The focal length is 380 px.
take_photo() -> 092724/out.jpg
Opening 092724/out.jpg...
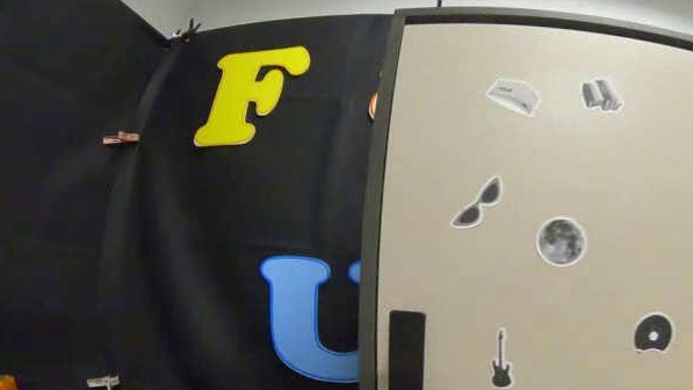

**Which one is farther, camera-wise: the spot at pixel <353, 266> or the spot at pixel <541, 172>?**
The spot at pixel <353, 266> is further away.

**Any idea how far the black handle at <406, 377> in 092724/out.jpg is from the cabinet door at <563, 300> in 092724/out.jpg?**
Straight line: 6.2 inches.

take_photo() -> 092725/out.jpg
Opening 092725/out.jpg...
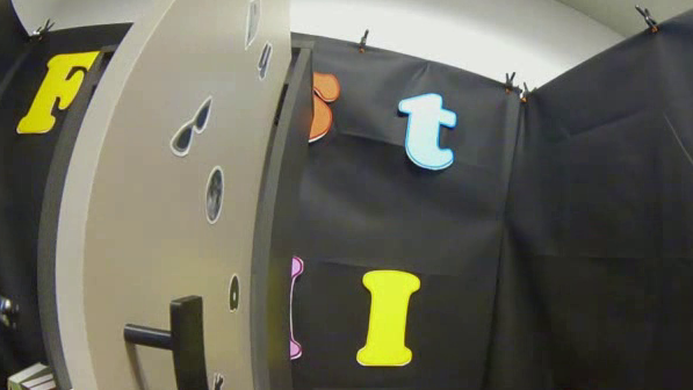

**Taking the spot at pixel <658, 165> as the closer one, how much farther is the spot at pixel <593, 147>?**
I'd say 8.6 inches.

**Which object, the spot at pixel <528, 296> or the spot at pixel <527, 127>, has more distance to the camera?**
Farther: the spot at pixel <527, 127>

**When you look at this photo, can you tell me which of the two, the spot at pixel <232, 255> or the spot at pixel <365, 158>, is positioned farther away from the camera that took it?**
It would be the spot at pixel <365, 158>.

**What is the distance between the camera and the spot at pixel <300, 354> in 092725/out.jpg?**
Around 35.4 inches.

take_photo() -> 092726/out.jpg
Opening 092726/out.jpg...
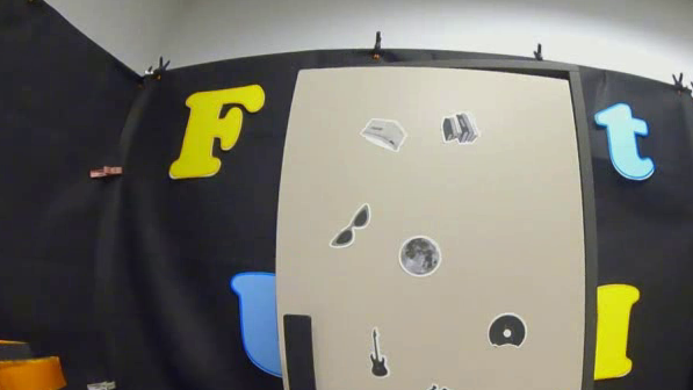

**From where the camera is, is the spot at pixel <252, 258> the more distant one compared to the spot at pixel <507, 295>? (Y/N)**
Y.

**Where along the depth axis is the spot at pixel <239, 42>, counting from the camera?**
Its depth is about 52.5 inches.

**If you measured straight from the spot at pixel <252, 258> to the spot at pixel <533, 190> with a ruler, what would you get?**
About 30.5 inches, straight-line.

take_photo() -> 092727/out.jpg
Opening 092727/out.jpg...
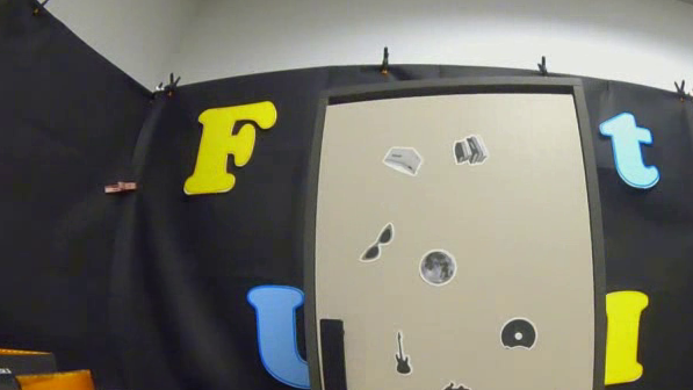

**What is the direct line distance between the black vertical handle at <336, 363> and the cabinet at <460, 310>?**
I'd say 6.9 inches.

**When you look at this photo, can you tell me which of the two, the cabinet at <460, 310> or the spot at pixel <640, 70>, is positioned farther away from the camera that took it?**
The spot at pixel <640, 70> is further away.

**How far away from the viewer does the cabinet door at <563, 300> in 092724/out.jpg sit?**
About 10.4 inches from the camera.

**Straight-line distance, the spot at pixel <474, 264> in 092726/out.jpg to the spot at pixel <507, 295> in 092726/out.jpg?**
Around 2.2 inches, point to point.

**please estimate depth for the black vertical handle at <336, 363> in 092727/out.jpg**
Roughly 16.7 inches from the viewpoint.

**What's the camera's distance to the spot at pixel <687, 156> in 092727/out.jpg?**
The spot at pixel <687, 156> in 092727/out.jpg sits about 32.1 inches away.

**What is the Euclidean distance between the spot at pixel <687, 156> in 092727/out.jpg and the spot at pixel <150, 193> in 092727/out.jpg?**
I get 66.9 inches.

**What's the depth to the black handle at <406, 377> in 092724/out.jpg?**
About 11.0 inches from the camera.

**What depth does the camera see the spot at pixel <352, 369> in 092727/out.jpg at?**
Roughly 16.6 inches from the viewpoint.

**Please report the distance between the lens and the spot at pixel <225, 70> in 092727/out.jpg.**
57.6 inches.

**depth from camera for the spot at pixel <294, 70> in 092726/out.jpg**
About 44.3 inches from the camera.

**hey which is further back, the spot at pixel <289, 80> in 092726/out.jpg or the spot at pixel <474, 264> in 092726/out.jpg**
The spot at pixel <289, 80> in 092726/out.jpg is farther.

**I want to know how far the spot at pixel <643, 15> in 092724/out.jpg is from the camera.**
Maybe 43.3 inches.

